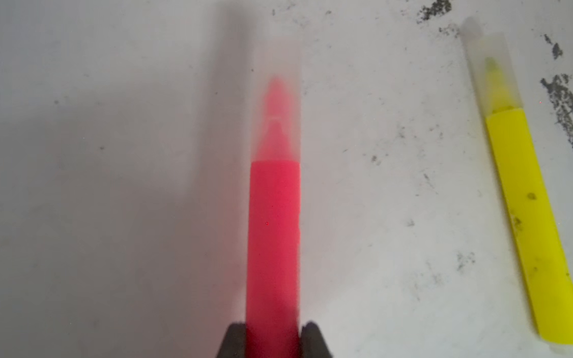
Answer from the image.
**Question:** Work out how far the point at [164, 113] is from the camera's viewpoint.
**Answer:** About 11.8 cm.

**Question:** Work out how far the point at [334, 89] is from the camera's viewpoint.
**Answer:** About 14.1 cm.

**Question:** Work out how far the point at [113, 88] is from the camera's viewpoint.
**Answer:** About 11.3 cm.

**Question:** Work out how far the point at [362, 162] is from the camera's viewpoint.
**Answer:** About 14.1 cm.

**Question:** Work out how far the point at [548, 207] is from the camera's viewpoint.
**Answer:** About 15.3 cm.

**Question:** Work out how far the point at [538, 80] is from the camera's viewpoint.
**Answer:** About 18.4 cm.

